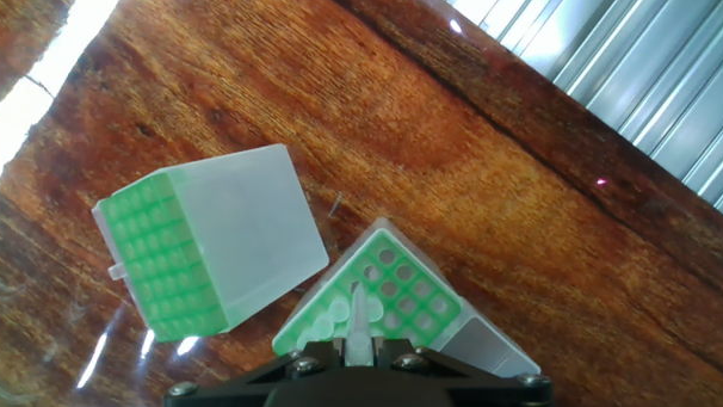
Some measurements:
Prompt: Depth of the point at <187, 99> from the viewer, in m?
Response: 0.522 m

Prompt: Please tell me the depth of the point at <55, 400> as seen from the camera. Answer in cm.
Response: 55.5 cm

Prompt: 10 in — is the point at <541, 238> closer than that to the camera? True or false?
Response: False

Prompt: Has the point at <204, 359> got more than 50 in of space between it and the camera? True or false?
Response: False

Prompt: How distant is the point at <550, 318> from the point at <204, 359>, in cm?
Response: 34.7 cm

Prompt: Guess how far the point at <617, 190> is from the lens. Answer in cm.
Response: 51.6 cm

